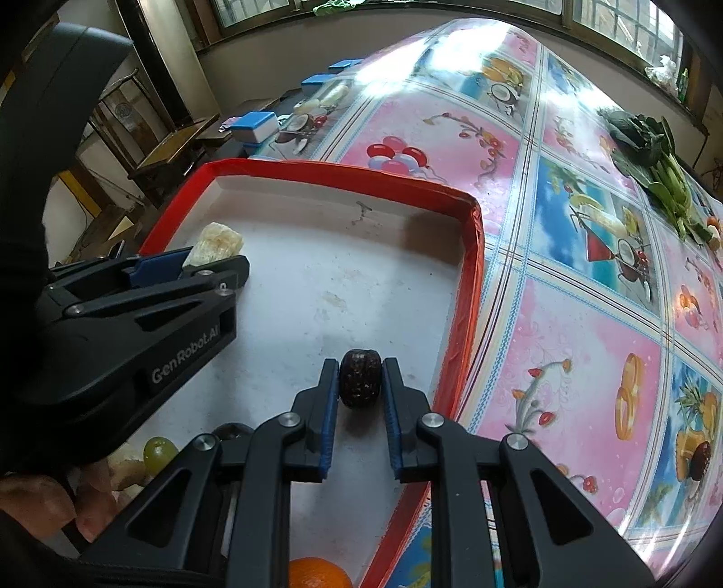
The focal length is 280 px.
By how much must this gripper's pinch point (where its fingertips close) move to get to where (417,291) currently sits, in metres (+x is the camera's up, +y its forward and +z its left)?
(0.040, 0.015, -0.030)

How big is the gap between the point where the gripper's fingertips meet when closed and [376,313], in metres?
0.033

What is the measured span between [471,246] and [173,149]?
1.410 meters

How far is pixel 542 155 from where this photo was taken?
189mm

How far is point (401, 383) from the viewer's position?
99mm

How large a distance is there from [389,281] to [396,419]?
83mm

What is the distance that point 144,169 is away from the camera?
0.958 m

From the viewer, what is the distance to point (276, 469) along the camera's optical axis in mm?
57

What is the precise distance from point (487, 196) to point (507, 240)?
42mm

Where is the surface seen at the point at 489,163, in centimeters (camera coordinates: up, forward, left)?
(10.8, 18.7, -10.5)

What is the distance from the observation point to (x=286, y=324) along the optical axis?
0.474ft

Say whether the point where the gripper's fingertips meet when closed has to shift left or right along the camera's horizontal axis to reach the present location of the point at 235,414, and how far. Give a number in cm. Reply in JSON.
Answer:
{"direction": "left", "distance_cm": 6.5}

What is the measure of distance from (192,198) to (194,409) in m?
0.152

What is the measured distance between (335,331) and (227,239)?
8.3cm

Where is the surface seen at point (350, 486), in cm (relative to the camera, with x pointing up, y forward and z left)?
(-8.5, 10.5, 0.3)

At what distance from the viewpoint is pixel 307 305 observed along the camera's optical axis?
0.485 ft

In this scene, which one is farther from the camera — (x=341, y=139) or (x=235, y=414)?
(x=341, y=139)

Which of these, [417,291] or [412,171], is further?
[412,171]

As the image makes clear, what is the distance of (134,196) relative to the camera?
1.338 m

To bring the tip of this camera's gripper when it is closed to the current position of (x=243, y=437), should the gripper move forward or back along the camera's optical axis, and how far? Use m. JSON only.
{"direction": "back", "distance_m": 0.058}

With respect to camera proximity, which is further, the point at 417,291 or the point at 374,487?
the point at 417,291

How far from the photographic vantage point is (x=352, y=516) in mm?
98

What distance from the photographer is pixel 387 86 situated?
0.205 m

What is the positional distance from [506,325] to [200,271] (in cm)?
15.6

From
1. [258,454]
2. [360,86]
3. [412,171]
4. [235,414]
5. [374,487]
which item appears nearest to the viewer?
[258,454]

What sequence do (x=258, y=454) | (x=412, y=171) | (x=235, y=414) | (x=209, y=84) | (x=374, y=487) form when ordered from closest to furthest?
(x=258, y=454) < (x=374, y=487) < (x=235, y=414) < (x=412, y=171) < (x=209, y=84)

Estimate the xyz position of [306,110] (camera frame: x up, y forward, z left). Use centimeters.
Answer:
(17.5, 21.5, 4.9)
